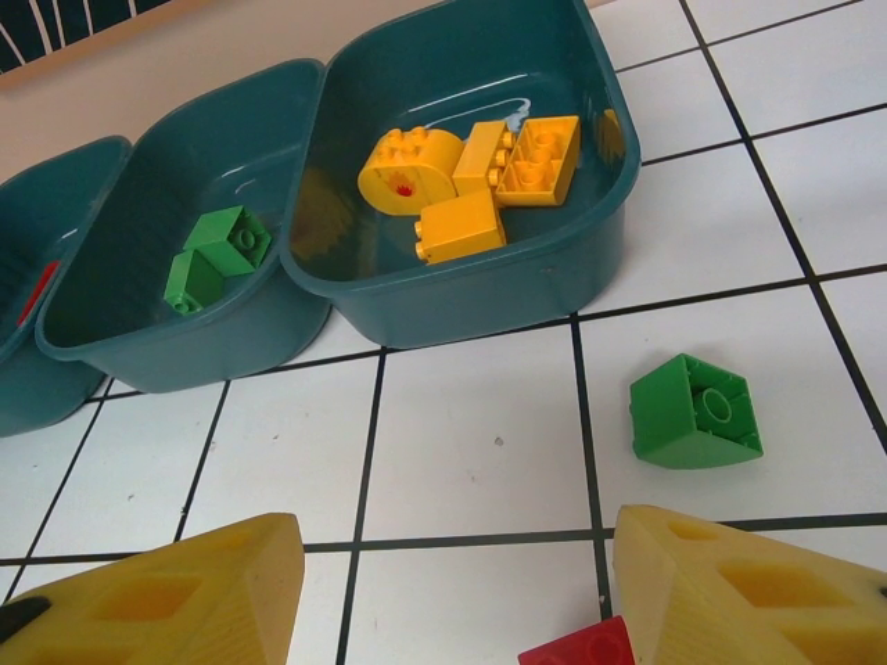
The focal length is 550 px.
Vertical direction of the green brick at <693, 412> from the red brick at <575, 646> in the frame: up
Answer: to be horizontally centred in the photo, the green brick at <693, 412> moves left.
